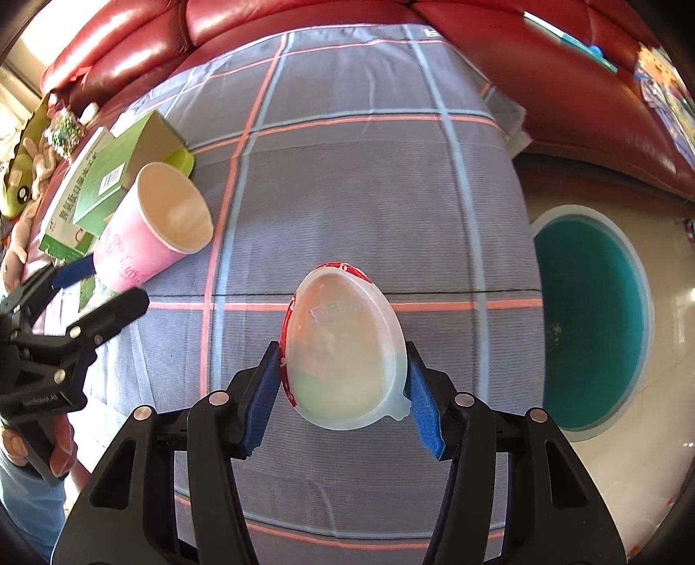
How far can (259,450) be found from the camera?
0.450 ft

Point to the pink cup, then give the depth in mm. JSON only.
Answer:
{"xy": [151, 230], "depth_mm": 122}

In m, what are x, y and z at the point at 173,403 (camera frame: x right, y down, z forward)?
(-0.121, 0.089, 0.153)

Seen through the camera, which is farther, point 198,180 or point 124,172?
point 198,180

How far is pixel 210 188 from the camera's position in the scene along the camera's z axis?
19.5cm

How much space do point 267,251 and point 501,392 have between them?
169 mm

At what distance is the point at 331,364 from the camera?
0.369ft

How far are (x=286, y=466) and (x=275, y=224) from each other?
15.6cm

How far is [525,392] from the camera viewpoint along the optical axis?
0.391ft

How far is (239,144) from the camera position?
20.4cm

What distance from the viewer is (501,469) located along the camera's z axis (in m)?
0.109

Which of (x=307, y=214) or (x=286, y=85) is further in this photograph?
(x=286, y=85)

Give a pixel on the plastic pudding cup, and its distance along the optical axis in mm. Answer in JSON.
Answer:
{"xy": [342, 348], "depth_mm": 114}

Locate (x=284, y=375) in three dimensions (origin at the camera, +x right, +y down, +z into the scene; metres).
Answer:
(-0.024, 0.040, 0.110)

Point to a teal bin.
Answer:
(595, 317)

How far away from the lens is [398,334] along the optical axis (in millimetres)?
109

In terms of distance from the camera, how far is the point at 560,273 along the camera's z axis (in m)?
0.274

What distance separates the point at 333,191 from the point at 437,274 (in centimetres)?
8.7

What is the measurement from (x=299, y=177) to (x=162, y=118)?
0.512ft

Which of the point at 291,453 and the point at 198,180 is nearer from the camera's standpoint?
the point at 291,453
